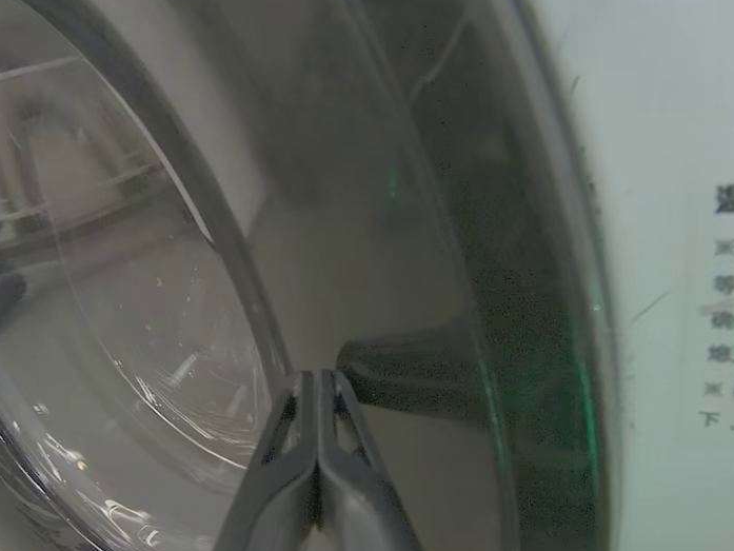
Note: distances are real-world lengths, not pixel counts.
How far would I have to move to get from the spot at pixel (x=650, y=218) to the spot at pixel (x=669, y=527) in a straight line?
around 7.1 centimeters
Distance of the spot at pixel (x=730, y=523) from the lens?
around 11.3 centimeters
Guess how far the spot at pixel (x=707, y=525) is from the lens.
around 11.5 centimeters
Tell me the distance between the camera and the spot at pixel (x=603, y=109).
around 9.9 centimeters
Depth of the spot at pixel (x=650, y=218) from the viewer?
around 10.1 centimeters
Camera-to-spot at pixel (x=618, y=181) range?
around 10.1 centimeters
